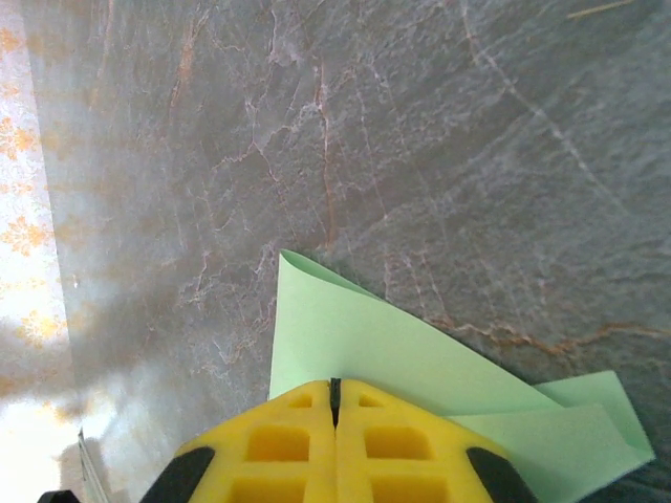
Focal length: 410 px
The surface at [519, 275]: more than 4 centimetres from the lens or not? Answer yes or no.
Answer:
yes
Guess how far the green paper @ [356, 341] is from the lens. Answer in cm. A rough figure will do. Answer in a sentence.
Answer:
It's about 9 centimetres away.
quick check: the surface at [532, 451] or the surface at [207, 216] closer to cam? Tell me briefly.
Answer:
Should be the surface at [532, 451].
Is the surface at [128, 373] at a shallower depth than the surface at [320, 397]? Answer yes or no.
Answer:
no
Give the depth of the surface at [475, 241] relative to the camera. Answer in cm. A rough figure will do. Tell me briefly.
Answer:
7 centimetres, roughly.
